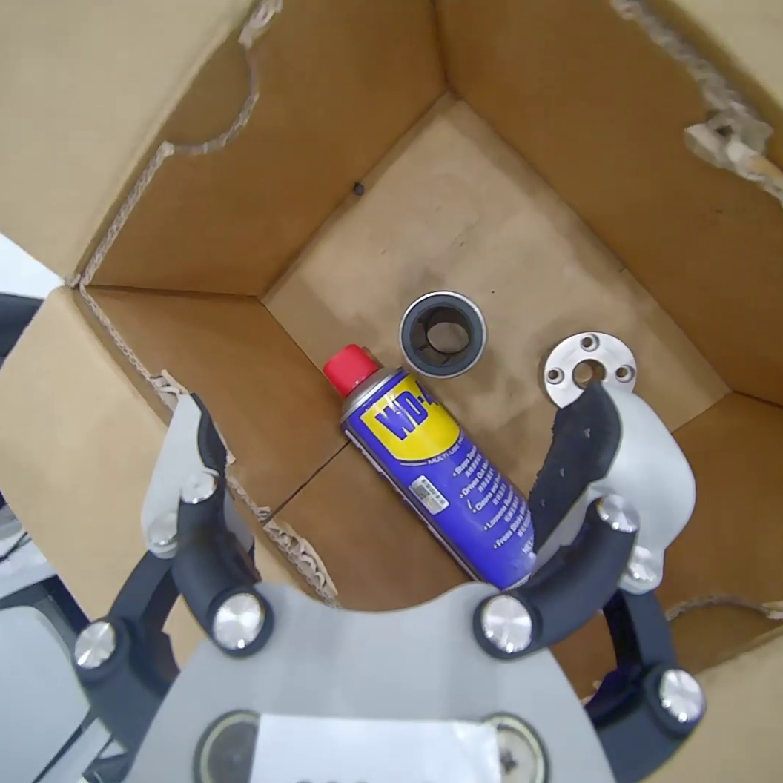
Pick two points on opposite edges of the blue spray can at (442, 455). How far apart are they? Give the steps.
True size ≈ 6.1 cm
Edges: (399, 493), (467, 434)
Size in pixels = √((467 - 399)² + (493 - 434)²) = 90 px
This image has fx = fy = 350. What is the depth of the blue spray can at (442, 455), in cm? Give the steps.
Depth = focal length · true size / size in pixels = 350 · 6.1 / 90 = 23.7 cm
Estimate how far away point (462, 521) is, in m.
0.23
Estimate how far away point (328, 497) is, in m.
0.20
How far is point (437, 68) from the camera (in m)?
0.22
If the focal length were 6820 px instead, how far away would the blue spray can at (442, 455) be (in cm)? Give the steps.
Depth = focal length · true size / size in pixels = 6820 · 6.1 / 90 = 462.2 cm
